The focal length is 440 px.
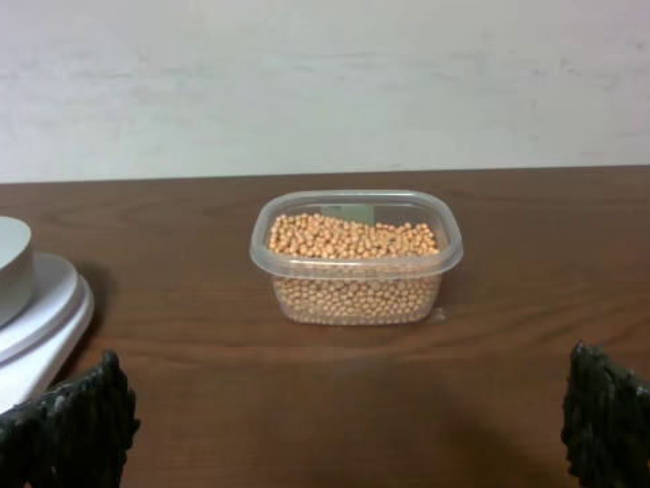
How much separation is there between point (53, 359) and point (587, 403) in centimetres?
33.4

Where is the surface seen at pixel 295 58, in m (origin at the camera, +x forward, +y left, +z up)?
(0.541, 0.035, 0.228)

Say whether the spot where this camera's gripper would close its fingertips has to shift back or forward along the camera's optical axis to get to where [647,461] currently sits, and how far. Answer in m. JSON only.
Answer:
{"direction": "back", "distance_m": 0.032}

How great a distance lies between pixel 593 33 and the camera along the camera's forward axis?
530mm

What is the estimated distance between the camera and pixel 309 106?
0.571 meters

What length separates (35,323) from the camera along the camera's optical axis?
31.6cm

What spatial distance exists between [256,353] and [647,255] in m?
0.390

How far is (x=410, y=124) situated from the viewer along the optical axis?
0.585 m

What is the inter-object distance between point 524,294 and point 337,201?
184 millimetres

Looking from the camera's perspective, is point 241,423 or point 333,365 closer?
point 241,423

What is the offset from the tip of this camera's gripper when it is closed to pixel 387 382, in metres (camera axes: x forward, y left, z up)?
(0.207, -0.041, -0.061)

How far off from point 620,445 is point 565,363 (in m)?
0.275

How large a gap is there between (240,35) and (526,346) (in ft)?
1.505

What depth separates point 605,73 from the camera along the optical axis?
55.5cm

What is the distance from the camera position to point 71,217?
1.773ft

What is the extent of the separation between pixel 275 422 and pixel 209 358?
0.260ft

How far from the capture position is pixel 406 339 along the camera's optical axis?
0.336 meters

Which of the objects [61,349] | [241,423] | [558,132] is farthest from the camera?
[558,132]

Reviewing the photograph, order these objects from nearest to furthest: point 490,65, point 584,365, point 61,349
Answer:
point 584,365, point 61,349, point 490,65

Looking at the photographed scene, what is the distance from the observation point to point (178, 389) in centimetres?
30.7

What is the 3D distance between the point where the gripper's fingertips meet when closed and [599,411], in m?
0.050

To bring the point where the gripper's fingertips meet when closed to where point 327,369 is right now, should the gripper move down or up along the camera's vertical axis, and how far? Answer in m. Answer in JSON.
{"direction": "down", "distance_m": 0.055}

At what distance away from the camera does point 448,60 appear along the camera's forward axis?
1.786ft

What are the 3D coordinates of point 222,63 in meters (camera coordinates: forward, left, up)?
(0.542, 0.125, 0.222)

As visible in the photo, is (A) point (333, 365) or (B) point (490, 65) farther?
(B) point (490, 65)

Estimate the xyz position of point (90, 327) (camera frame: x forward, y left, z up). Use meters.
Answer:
(0.368, 0.194, -0.069)

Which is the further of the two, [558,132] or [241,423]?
[558,132]
